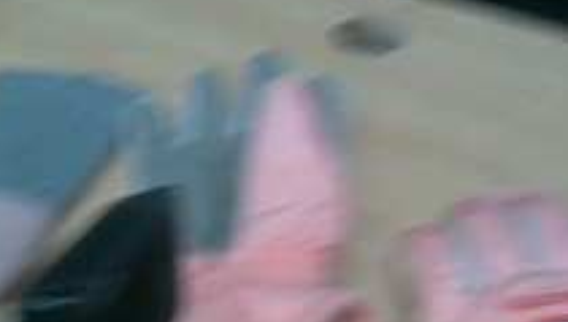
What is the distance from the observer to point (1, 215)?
284 mm

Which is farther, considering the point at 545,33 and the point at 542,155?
the point at 545,33

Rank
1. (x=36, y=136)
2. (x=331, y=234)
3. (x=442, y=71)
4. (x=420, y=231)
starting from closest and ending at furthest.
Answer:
1. (x=331, y=234)
2. (x=420, y=231)
3. (x=36, y=136)
4. (x=442, y=71)

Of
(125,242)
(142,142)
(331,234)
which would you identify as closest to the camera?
(125,242)

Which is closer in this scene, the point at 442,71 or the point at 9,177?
the point at 9,177

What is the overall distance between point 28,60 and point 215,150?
0.167 metres

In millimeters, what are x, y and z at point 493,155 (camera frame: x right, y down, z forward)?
(125, -3, 342)

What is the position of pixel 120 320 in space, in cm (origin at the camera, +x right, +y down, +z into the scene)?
(-2.0, 2.0, 7.4)

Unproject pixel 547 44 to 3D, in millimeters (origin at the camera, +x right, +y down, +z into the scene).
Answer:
(204, -90, 444)

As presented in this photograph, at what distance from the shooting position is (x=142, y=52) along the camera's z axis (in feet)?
1.284

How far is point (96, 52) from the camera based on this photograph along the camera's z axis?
389 mm

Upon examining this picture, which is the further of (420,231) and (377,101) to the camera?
(377,101)

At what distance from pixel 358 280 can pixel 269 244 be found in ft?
0.197

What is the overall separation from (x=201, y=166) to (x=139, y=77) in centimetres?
12.9

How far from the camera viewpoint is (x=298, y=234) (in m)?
0.232

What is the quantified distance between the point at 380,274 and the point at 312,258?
0.191ft

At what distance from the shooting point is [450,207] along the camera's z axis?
308mm

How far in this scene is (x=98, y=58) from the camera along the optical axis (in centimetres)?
38.4

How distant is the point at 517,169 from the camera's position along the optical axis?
33.4 cm

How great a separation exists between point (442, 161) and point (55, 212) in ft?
0.677

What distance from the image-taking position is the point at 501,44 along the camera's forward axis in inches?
17.23

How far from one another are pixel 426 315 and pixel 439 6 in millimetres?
321

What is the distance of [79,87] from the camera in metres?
0.346
